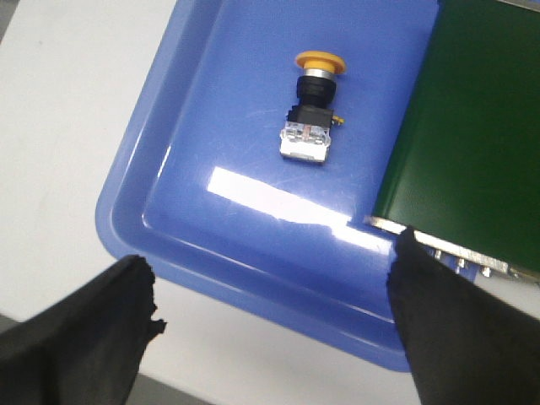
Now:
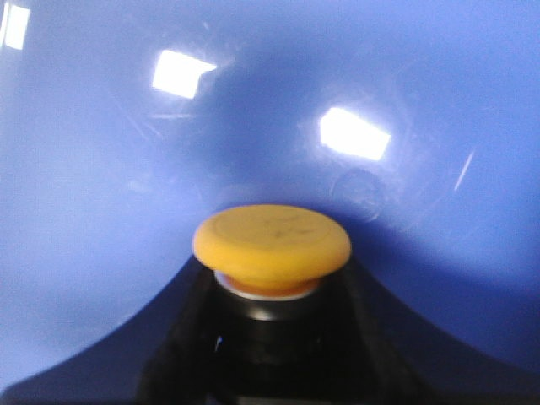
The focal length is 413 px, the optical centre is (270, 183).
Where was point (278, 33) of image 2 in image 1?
[310, 15]
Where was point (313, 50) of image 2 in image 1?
[321, 19]
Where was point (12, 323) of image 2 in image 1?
[212, 112]
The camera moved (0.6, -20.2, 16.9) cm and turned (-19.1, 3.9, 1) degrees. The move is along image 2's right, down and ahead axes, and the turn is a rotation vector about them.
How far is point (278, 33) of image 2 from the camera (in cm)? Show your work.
Match in image 1: (310, 15)
Lens distortion: small
Without the rotation = (310, 15) rotated by (19.1, -3.9, -1) degrees = (282, -178)
Shift in y = -178 − 33 = -211 px
Pixels from centre = -178 − 183 = -361 px
Depth = (focal length × move down − pixels from centre × move ahead) / shift = (413 × (-20.2) − (-361) × 16.9) / (-211) = (-8342.6 − (-6100.9)) / (-211) = -2241.7 / (-211) = 10.6 cm
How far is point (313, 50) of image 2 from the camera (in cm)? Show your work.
Match in image 1: (321, 19)
Lens distortion: small
Without the rotation = (321, 19) rotated by (19.1, -3.9, -1) degrees = (296, -172)
Shift in y = -172 − 50 = -222 px
Pixels from centre = -172 − 183 = -355 px
Depth = (focal length × move down − pixels from centre × move ahead) / shift = (413 × (-20.2) − (-355) × 16.9) / (-222) = (-8342.6 − (-5999.5)) / (-222) = -2343.1 / (-222) = 10.6 cm
